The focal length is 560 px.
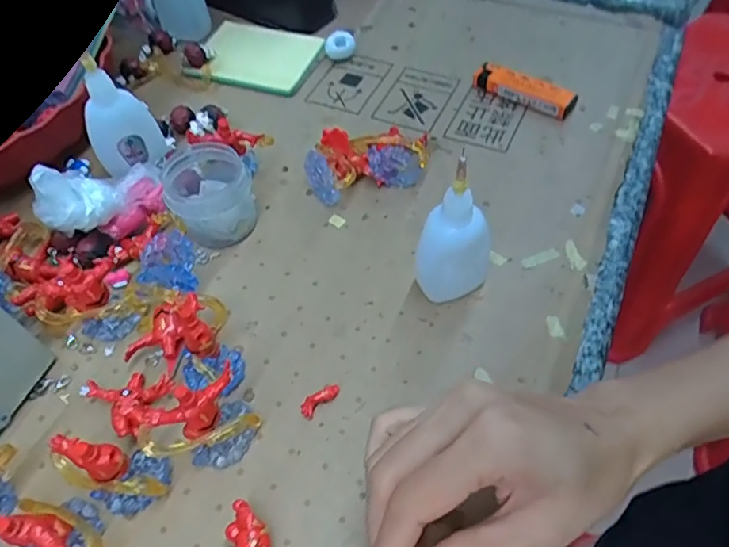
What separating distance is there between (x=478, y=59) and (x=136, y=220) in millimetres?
314

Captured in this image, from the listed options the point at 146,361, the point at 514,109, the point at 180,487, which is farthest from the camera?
the point at 514,109

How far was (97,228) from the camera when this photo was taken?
0.38m

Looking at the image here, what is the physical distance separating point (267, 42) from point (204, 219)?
233 millimetres

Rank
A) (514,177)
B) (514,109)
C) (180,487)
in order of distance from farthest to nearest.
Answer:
(514,109) > (514,177) > (180,487)

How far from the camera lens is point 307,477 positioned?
0.29 meters

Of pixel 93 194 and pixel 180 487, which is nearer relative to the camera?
pixel 180 487

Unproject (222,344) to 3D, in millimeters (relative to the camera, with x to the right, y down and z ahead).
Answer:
(-85, 43, 336)

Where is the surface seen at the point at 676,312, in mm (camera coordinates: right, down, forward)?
(623, 79, 1095)

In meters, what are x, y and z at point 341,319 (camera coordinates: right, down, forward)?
(-0.014, 0.028, 0.342)

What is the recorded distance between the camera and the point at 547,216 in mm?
375

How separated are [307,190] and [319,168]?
2.6cm

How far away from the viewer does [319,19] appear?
20.96 inches

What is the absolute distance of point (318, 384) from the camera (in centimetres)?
31.6

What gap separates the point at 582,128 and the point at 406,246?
0.18 meters

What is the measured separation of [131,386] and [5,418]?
6.9cm

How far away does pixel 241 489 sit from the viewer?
286 millimetres

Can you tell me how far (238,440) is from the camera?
11.68 inches

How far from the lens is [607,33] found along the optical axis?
0.53 metres

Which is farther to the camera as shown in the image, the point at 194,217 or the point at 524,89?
the point at 524,89

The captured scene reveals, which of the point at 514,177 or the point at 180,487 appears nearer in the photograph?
the point at 180,487

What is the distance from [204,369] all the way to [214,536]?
0.288ft

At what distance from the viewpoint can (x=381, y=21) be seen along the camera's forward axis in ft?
1.81
